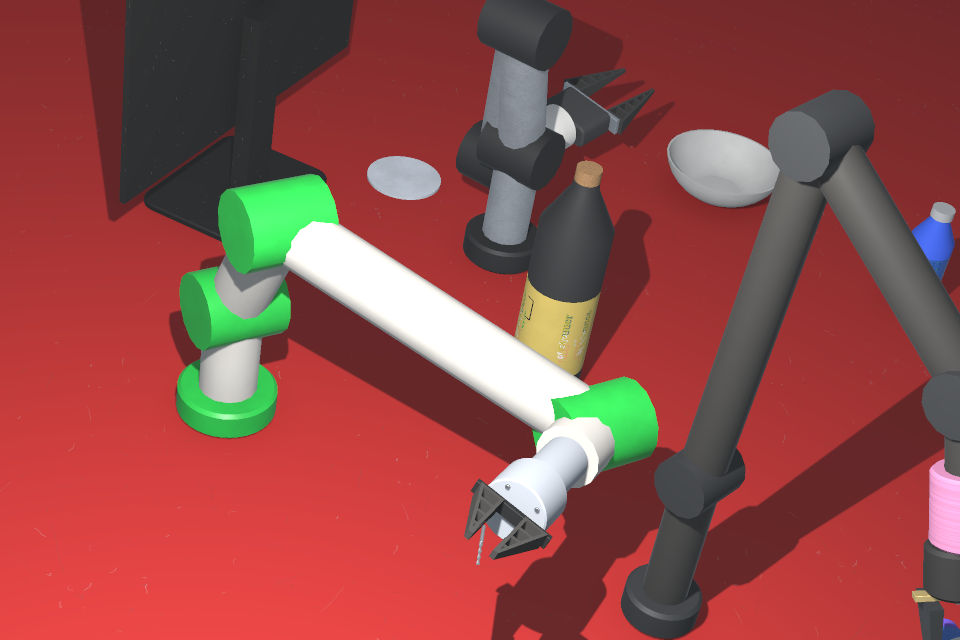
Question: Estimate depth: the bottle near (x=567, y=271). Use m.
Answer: 1.99 m

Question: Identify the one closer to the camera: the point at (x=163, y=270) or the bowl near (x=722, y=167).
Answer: the point at (x=163, y=270)

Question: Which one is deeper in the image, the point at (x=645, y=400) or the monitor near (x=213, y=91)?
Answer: the monitor near (x=213, y=91)

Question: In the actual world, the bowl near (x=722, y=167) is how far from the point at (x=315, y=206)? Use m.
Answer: 0.99 m

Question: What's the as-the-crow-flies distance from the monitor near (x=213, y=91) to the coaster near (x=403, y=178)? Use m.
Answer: 0.36 m

